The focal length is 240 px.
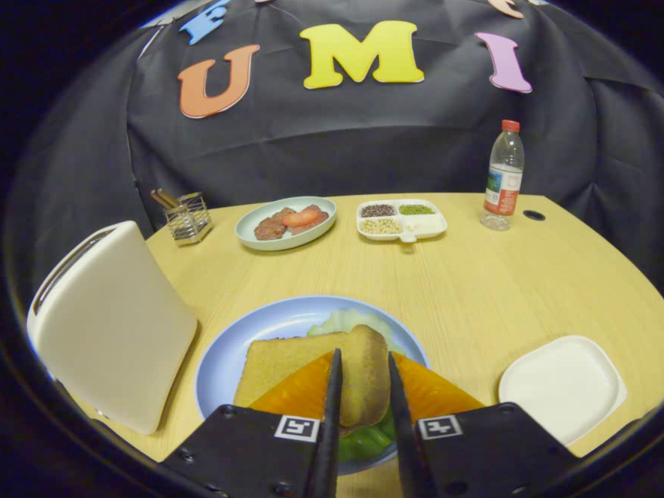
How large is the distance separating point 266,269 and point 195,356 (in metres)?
0.187

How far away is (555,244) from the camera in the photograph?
304 mm

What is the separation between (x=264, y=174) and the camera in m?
0.696

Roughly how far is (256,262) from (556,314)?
43.9 centimetres

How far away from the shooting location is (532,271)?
0.261m

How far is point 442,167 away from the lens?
634 millimetres

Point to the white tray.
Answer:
[562,386]

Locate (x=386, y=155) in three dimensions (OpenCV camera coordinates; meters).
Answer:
(0.149, -0.311, 0.637)

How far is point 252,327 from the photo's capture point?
0.222 m

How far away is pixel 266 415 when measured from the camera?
0.065 metres

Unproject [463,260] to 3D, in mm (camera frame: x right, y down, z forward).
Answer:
(190, 19, 314)

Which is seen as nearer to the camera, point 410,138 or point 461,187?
point 410,138

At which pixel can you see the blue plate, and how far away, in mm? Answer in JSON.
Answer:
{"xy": [224, 359], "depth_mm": 190}

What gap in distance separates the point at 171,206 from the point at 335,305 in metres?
0.414

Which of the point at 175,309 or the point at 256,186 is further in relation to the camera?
the point at 256,186

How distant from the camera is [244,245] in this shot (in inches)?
17.30

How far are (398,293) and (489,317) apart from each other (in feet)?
0.378

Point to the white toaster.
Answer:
(111, 326)

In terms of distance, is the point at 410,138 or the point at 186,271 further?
the point at 410,138

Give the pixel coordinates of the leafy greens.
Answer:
[363, 442]

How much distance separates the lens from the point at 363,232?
1.319ft
